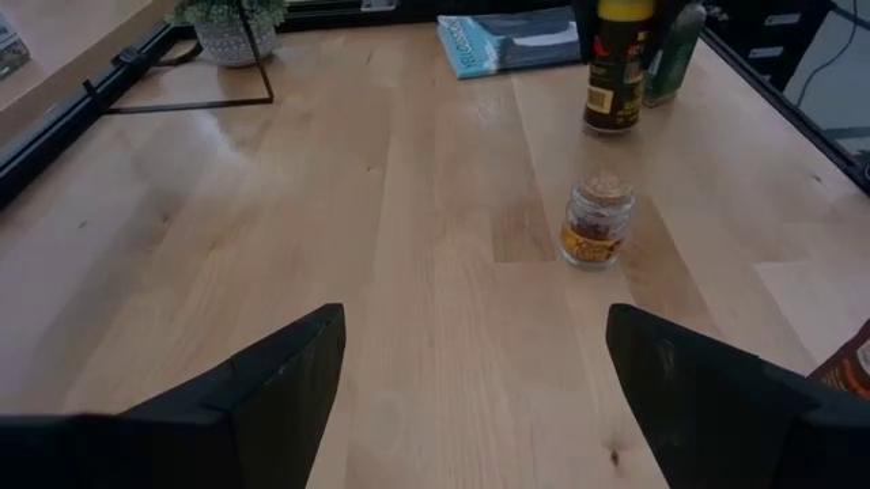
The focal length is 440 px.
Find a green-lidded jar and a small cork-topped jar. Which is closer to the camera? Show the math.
Green-lidded jar: pixel (666, 72), depth ≈ 41.6 cm
Small cork-topped jar: pixel (600, 209), depth ≈ 26.3 cm
Comparison: 26.3 < 41.6
Closer: small cork-topped jar
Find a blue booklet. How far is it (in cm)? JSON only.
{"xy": [494, 42], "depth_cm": 54.3}
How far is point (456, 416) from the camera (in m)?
0.229
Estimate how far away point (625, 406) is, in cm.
22.6
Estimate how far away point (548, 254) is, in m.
0.304
